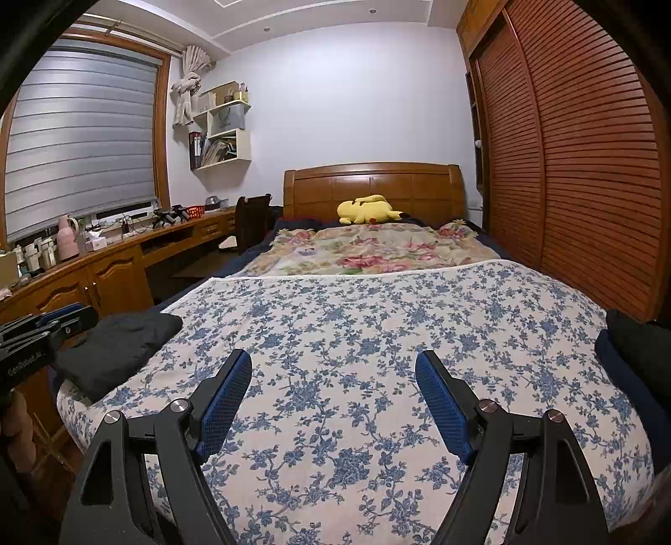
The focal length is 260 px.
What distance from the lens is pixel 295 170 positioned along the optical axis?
79.74 inches

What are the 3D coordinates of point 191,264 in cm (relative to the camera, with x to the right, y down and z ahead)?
(-103.7, -12.5, 161.3)

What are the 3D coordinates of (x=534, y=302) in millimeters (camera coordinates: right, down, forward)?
(521, 53, 548)

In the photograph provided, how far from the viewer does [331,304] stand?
2.461 ft

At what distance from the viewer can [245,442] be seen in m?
0.297

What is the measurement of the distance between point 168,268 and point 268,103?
1.618 meters

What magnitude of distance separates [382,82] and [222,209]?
1778 millimetres

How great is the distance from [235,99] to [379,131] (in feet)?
4.093

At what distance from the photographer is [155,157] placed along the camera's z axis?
4.823 ft

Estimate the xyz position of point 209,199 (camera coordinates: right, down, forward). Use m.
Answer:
(-1.203, -0.768, 2.111)

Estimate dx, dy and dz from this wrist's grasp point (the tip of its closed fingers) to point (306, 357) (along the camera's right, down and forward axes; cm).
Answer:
(-6.7, 11.6, 37.9)

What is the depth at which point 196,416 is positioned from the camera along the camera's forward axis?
68 mm

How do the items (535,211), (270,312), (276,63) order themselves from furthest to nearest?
(276,63), (535,211), (270,312)

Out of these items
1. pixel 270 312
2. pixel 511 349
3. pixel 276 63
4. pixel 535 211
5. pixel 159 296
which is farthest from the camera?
pixel 276 63

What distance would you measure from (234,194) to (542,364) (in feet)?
8.072

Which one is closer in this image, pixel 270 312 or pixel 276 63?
pixel 270 312

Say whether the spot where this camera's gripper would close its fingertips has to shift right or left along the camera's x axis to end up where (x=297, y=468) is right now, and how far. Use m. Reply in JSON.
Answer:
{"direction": "left", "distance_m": 0.054}

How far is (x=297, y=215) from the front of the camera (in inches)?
80.11

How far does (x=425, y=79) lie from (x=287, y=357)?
226.4 centimetres

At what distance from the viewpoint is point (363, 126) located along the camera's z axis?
1824 mm

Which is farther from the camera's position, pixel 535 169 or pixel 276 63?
pixel 276 63

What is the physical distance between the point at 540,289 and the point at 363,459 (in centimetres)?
65.4

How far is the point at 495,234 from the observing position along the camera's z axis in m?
1.429

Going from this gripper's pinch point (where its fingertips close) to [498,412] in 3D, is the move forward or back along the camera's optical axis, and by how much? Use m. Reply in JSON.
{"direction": "back", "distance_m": 0.059}

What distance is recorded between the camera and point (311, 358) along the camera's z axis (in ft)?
1.654

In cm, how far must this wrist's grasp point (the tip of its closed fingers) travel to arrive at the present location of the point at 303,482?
23.6

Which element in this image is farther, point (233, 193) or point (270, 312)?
point (233, 193)
